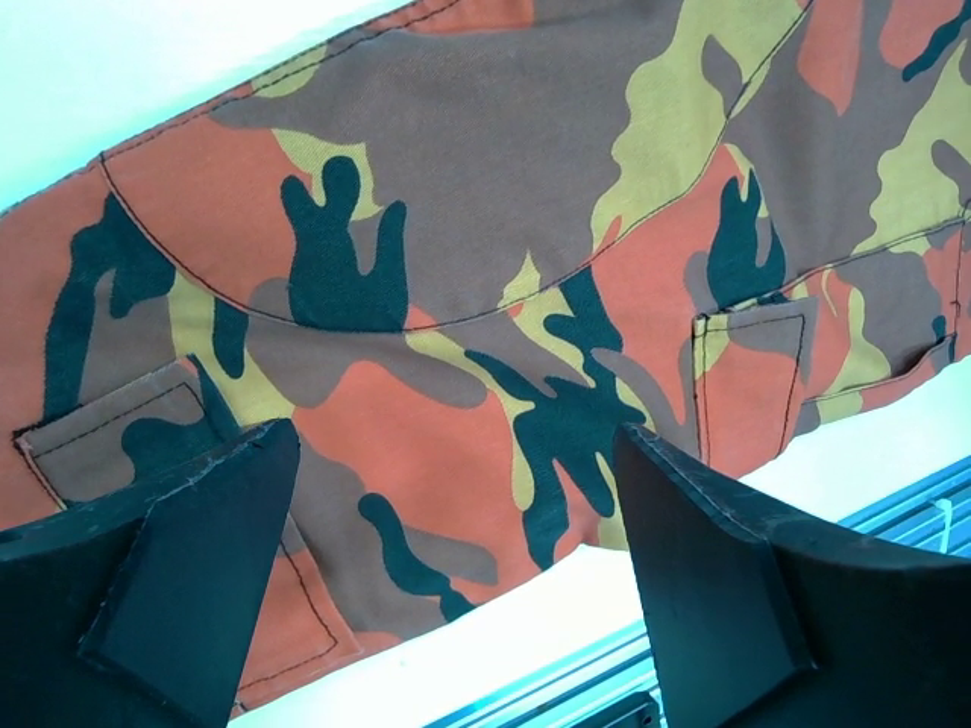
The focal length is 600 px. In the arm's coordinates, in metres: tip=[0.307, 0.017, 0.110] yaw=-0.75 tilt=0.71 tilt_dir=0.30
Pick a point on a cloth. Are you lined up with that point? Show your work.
Cloth: at (483, 234)
Where the gripper would land if lowered vertically: (372, 355)
Offset right in the picture ≈ 0.041 m
Offset up in the picture ≈ 0.044 m
Picture right, in the arm's axes = (cos(yaw), sin(yaw)) = (cos(-0.75), sin(-0.75)) = (0.732, -0.682)
Picture up, in the arm's axes = (-sin(yaw), cos(yaw)) = (0.682, 0.732)
Move = offset right × picture right + offset up × picture up = 0.041 × (0.732, -0.682) + 0.044 × (0.682, 0.732) = (0.060, 0.004) m
Target = tip + move = (0.307, 0.017) + (0.060, 0.004) = (0.367, 0.021) m
Length of the move = √(0.060² + 0.004²) = 0.060 m
Lined up (within 0.02 m)? 0.060 ≥ 0.02, so no
